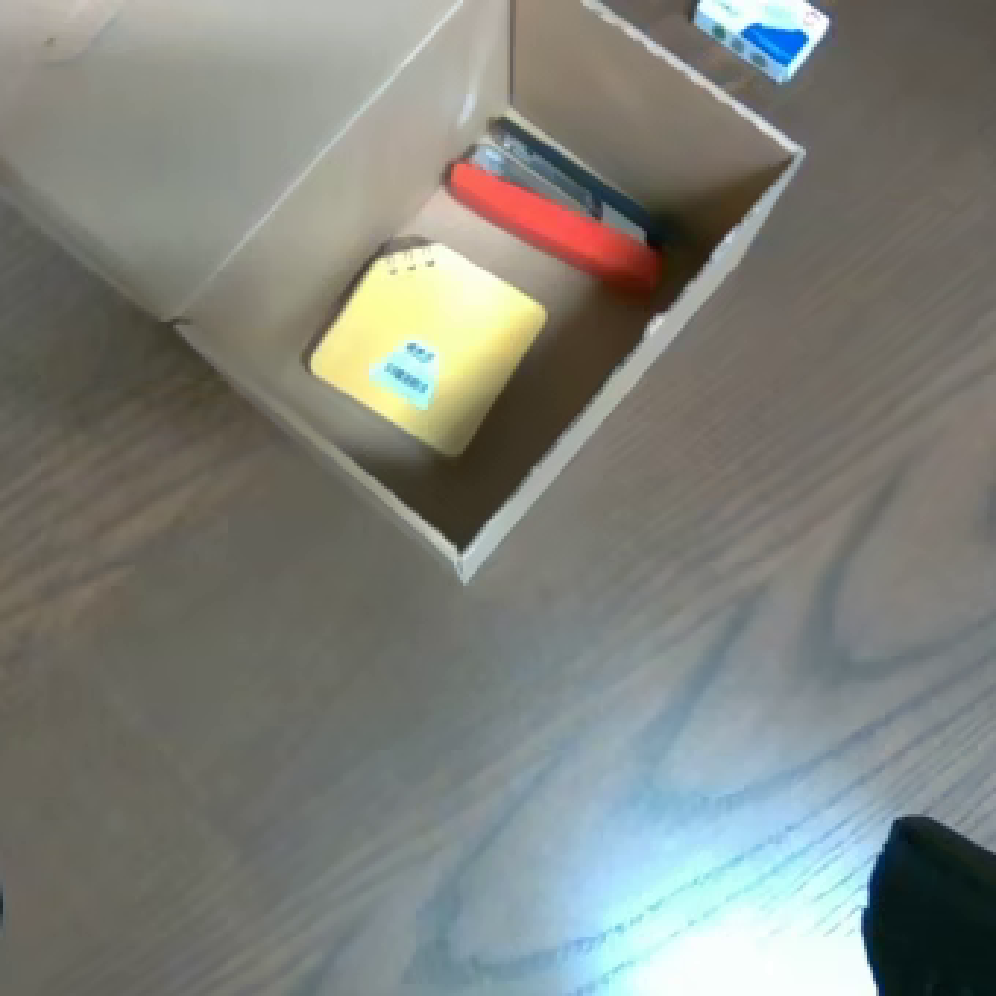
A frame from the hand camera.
> For alignment with the box @ (x=224, y=136), is a rightward move of the end effector required?
No.
> Along the approach axis, how far is the box @ (x=224, y=136) ahead of the jaws in cm? Just the number.
31.4
> The box @ (x=224, y=136) - up or down from the tool axis in the wrist image?
up
